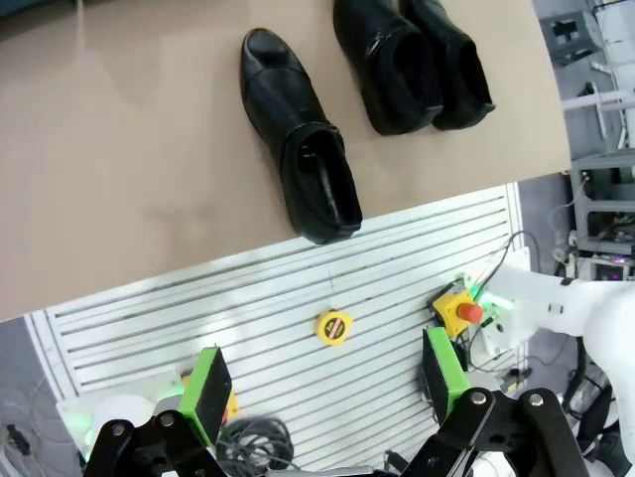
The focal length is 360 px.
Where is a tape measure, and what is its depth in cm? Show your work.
Location: (333, 325)
Edges: (327, 343), (338, 311)
Size in the image = sqrt((338 - 327)^2 + (343 - 311)^2) = 34 px
Actual size: about 6.1 cm
Depth = focal length * actual size / size in the image = 360 * 6.1 / 34 = 64.6 cm
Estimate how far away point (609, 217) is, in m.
1.97
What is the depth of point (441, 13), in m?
0.45
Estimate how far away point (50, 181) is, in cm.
34.5
